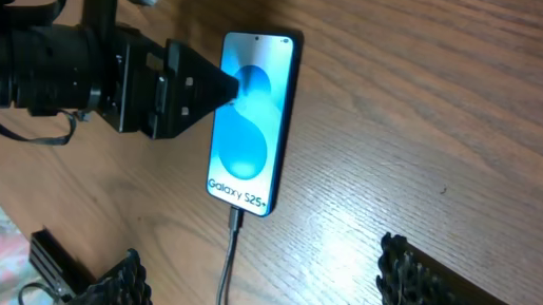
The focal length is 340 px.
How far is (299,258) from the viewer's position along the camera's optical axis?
30.3cm

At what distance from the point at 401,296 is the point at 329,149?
19.7 cm

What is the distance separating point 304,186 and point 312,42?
0.117 m

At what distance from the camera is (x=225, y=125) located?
12.44 inches

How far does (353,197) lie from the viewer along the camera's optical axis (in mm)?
270

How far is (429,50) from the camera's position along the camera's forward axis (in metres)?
0.230

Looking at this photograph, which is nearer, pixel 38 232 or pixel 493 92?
pixel 493 92

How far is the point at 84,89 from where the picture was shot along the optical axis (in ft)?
0.706

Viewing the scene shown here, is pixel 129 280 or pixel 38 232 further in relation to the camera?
pixel 38 232

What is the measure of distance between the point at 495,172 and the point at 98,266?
1.626ft

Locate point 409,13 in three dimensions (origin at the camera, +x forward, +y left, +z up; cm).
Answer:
(23.4, -9.2, 9.4)

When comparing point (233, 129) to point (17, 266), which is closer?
point (233, 129)

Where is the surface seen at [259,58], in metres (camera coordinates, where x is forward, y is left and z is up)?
(0.287, 0.010, 0.079)

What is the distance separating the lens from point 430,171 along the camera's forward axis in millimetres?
240

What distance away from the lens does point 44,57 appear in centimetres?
19.7

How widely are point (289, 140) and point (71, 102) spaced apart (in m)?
0.167

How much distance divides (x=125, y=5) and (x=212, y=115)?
17.6 cm

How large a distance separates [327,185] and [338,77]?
0.280 ft

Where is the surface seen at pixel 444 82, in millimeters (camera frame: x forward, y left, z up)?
(228, -112, 45)

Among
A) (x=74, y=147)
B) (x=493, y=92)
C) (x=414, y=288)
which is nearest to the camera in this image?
(x=414, y=288)

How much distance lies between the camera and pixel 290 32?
0.918 feet

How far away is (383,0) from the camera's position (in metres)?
0.241

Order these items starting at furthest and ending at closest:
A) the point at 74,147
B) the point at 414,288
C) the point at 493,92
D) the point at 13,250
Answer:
the point at 13,250 → the point at 74,147 → the point at 493,92 → the point at 414,288
